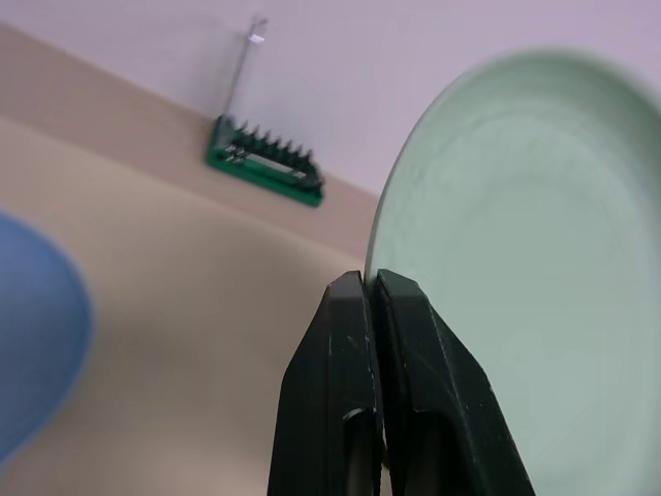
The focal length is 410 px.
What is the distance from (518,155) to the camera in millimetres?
145

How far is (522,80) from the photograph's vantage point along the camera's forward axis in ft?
0.452

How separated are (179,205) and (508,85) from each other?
1.051ft

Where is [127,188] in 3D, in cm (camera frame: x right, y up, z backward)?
(-18.2, 5.6, -36.4)

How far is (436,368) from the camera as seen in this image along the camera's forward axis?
6.6 centimetres

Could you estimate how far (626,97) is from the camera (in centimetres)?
15.8

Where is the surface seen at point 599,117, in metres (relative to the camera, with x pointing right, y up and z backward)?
(0.106, 0.052, -0.159)

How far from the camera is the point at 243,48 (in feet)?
1.643

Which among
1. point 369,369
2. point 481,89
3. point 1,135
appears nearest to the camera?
point 369,369

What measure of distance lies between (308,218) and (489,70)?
378 mm

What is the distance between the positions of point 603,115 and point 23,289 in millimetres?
307

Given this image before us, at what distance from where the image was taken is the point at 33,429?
18.9 cm

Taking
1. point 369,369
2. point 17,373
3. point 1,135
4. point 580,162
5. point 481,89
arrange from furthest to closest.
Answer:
1. point 1,135
2. point 17,373
3. point 580,162
4. point 481,89
5. point 369,369

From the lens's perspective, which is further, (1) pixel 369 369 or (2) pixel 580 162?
(2) pixel 580 162

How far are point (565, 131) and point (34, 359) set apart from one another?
271mm

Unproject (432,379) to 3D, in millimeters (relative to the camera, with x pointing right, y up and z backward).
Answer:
(16, -20, -64)

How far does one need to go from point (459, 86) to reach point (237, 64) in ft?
1.502

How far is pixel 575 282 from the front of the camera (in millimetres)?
157

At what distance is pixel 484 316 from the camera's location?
0.135 meters

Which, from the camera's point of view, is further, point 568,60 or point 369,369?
point 568,60

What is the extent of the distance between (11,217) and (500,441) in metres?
0.302

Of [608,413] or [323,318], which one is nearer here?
[323,318]

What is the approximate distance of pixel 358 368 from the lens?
0.065m
